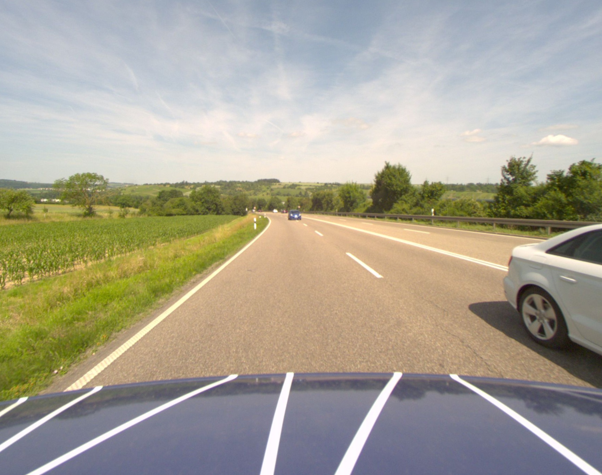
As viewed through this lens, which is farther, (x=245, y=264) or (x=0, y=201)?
(x=0, y=201)

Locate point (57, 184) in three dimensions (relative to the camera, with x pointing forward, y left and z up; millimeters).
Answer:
(71604, 56742, 12301)

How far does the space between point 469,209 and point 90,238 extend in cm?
3033

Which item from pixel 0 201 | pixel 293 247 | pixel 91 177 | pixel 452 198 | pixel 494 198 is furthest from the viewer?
pixel 91 177

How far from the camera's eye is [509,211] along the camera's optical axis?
21.6 m

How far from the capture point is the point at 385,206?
47.1 m

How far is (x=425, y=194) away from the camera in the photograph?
35355mm

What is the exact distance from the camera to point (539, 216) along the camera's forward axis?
18686mm

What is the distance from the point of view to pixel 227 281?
7.66m

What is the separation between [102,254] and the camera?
15.3 metres

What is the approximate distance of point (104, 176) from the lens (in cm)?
7478

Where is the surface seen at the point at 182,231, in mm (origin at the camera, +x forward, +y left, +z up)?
(31448, 11818, 679)

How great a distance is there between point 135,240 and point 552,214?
81.4 ft

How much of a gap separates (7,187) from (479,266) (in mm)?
73052

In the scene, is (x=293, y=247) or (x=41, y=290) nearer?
(x=41, y=290)

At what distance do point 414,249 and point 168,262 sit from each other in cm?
928

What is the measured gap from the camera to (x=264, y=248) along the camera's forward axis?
45.9ft

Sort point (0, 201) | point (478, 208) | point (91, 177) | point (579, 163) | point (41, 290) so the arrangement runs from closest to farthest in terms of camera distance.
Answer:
point (41, 290), point (579, 163), point (478, 208), point (0, 201), point (91, 177)

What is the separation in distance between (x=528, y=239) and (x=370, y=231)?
63.1 ft

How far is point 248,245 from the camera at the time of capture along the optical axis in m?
15.3

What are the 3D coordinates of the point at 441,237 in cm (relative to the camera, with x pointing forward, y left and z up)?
(1768, -761, 5)

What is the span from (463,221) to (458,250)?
19598 millimetres

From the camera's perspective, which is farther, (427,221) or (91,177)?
(91,177)
